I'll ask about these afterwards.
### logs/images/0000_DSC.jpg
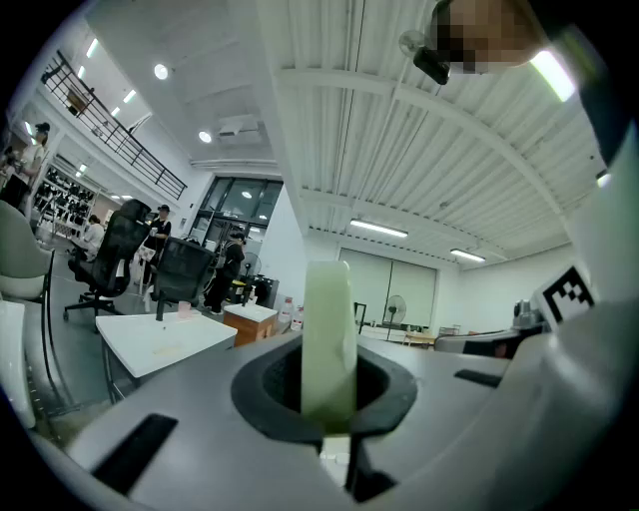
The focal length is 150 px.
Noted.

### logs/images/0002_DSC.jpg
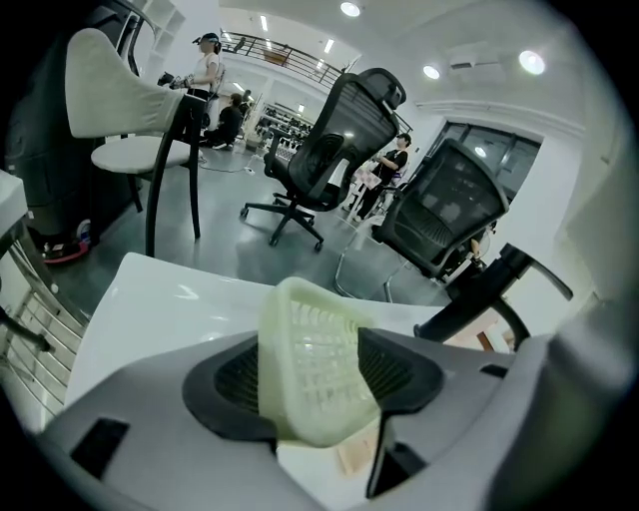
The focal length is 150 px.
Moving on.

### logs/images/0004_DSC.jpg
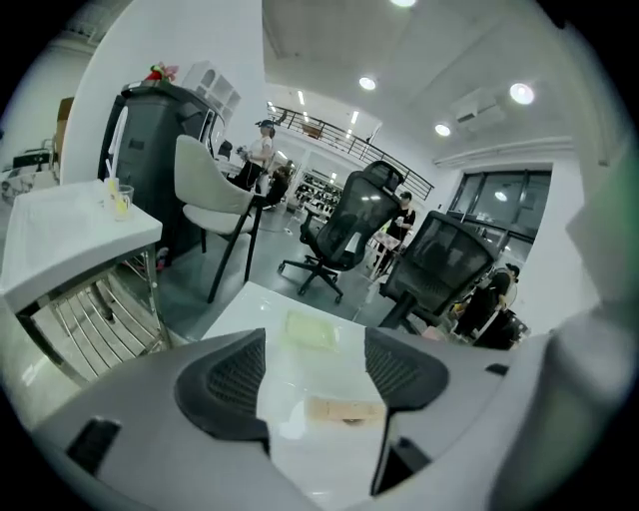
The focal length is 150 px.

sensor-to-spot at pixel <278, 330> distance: 0.29m
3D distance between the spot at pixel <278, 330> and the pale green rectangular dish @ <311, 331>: 0.08m
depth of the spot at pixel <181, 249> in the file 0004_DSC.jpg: 0.89m
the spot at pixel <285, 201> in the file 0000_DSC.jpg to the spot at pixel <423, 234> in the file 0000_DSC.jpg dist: 4.22m
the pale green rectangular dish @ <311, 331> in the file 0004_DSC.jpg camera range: 0.32m
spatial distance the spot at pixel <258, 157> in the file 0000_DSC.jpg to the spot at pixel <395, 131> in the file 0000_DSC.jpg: 5.27m
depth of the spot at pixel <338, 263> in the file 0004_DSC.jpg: 1.16m
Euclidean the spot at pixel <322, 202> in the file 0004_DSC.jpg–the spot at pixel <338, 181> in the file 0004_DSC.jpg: 1.14m
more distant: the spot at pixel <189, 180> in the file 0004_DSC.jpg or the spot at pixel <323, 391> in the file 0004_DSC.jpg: The spot at pixel <189, 180> in the file 0004_DSC.jpg
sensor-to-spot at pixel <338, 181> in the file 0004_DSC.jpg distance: 5.86m
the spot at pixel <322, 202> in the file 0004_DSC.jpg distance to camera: 5.93m
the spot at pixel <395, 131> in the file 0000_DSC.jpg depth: 1.23m
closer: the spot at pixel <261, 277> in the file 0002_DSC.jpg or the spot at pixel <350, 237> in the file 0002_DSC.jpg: The spot at pixel <261, 277> in the file 0002_DSC.jpg
